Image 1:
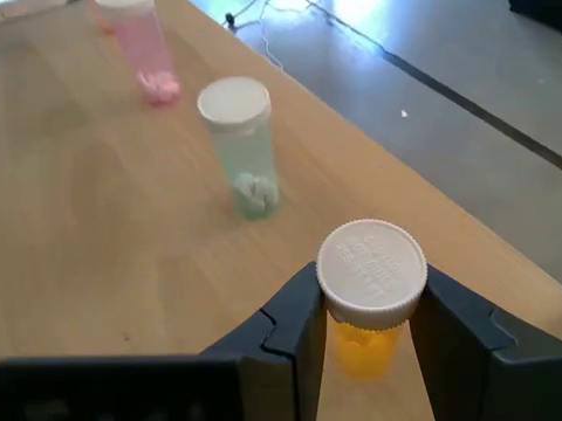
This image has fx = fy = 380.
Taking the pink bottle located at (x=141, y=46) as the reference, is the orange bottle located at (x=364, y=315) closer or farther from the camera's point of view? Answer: Closer
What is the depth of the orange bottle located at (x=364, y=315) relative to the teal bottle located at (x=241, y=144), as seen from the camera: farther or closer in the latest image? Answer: Closer
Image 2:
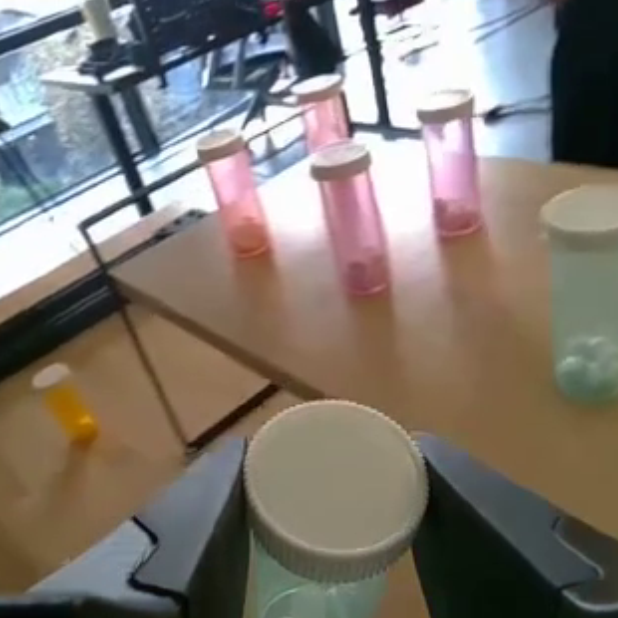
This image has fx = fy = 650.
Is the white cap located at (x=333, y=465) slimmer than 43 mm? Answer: Yes
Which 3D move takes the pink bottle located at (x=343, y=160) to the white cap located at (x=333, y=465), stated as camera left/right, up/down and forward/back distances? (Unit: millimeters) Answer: Left by 19 mm, then down by 91 mm, then back by 165 mm
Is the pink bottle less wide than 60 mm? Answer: Yes
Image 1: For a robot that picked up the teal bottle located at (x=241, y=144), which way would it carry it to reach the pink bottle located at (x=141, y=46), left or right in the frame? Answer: Left
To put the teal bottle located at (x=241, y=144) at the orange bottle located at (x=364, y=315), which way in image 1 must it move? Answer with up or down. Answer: Down
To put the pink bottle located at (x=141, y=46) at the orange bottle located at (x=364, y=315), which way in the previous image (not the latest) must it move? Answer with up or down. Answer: Down
